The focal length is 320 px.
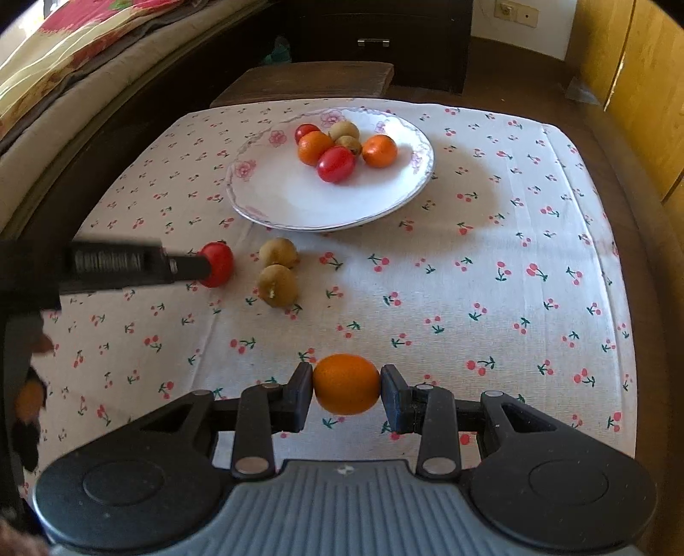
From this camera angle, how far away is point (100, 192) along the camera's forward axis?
1.133 ft

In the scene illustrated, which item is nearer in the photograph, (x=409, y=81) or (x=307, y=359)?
(x=307, y=359)

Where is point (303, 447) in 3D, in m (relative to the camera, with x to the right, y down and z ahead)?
(-0.025, 0.090, 0.177)

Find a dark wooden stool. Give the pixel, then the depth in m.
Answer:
[307, 81], 0.415 m

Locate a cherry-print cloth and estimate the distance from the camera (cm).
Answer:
[470, 277], 22.1 cm

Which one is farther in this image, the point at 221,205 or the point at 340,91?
the point at 340,91

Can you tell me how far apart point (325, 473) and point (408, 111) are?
1.301 feet

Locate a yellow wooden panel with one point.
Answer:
[641,107]

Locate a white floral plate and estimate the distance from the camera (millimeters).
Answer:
[299,205], 268 millimeters

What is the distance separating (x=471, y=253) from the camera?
9.11 inches

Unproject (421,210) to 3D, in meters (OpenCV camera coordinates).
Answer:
(0.065, -0.074, 0.258)

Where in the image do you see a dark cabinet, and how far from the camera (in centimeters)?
[376, 43], 71.0 centimeters

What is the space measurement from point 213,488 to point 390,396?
7.6 centimetres

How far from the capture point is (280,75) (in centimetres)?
44.2

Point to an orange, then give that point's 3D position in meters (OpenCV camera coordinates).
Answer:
[346, 383], at (0.001, 0.035, 0.128)

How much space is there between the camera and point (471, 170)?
0.914ft

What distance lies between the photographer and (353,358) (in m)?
0.136

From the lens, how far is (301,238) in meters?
0.255

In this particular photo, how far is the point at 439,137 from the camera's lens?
31.1 cm

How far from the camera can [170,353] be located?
0.703 ft

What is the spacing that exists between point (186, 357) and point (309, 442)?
0.110 metres

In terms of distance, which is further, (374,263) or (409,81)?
(409,81)

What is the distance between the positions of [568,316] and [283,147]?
1.004 feet
